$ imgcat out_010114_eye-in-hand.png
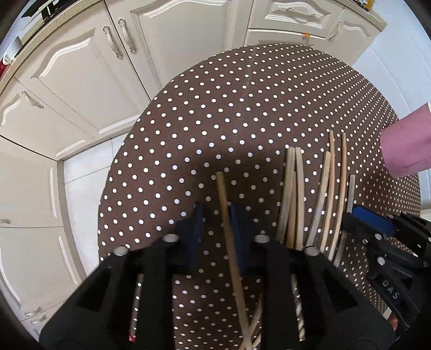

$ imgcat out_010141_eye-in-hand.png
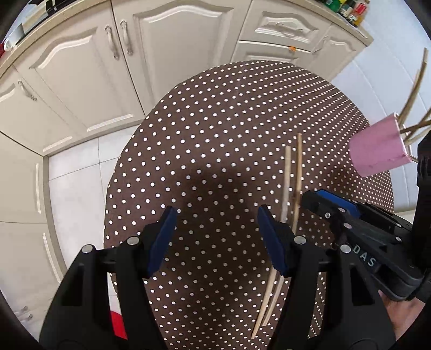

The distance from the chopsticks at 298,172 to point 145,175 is 17.1 cm.
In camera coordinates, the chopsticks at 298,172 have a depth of 18.1 cm.
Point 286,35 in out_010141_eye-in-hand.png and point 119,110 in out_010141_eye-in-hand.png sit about 80.1 cm from each other.
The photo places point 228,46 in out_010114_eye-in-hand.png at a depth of 48.0 cm.
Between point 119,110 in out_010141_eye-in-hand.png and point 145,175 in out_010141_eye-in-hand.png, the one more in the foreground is point 145,175 in out_010141_eye-in-hand.png.
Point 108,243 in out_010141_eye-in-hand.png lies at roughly 13.0 cm from the camera.
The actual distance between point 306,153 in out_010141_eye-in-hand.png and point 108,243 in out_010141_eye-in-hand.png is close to 25.3 cm.
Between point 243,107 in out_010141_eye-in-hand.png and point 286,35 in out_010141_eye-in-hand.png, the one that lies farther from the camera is point 286,35 in out_010141_eye-in-hand.png.
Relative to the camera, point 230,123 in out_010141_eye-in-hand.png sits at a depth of 18.4 cm.
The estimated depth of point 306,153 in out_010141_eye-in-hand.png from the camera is 19.3 cm.
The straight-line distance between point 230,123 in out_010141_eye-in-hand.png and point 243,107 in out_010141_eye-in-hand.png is 2.9 cm.
